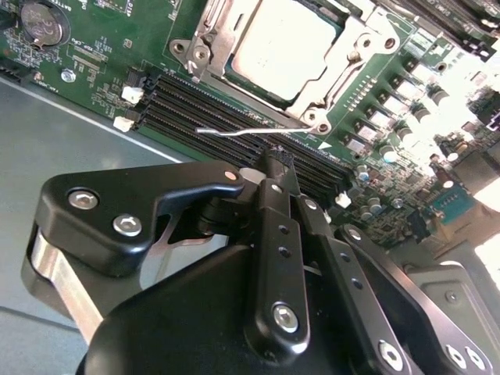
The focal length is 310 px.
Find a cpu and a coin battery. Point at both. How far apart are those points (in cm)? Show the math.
Cpu: pixel (285, 47), depth ≈ 15.3 cm
Coin battery: pixel (40, 22), depth ≈ 15.6 cm
Gap in the image plane ≈ 12.5 cm
Depth gap = 15.6 - 15.3 = 0.3 cm
Distance = √(gap in the image plane² + depth gap²) = √(12.5² + 0.3²) = 12.5 cm
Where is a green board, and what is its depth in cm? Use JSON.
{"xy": [94, 69], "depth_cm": 17.6}
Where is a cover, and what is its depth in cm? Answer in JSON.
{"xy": [344, 66], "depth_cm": 15.8}
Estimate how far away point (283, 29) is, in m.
0.147
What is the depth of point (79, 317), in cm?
6.7
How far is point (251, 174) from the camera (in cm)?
13.2
